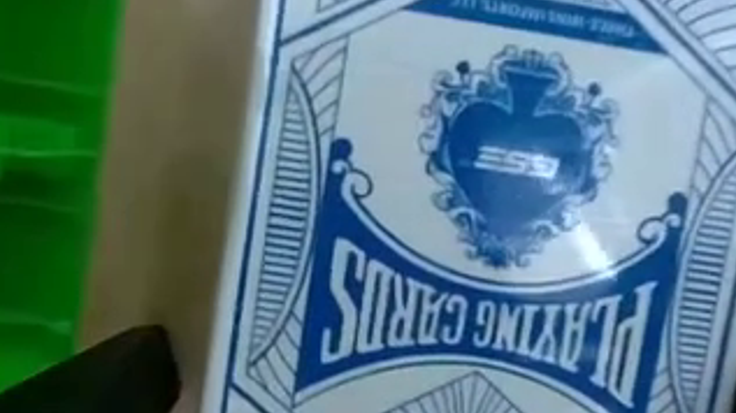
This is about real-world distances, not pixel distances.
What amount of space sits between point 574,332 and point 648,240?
0.041 ft

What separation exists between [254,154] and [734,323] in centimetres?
5.5

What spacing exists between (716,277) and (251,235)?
0.050m

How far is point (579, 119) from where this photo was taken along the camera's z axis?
0.258ft

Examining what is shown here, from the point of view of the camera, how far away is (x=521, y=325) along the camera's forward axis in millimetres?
80

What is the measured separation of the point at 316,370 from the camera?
0.080 meters

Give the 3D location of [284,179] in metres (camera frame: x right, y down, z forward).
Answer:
(-0.009, -0.003, 0.078)

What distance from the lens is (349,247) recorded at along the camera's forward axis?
7.9 centimetres

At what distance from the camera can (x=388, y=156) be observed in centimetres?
7.8

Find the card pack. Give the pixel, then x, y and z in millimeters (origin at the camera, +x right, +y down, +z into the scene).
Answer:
(504, 242), at (14, 4, 79)

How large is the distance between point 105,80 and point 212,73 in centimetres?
1.3

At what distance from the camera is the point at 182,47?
9.4 cm

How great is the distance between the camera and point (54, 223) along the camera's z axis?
0.301 feet

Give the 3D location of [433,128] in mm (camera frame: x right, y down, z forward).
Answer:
(7, -8, 78)

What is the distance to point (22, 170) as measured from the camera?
8.8 cm
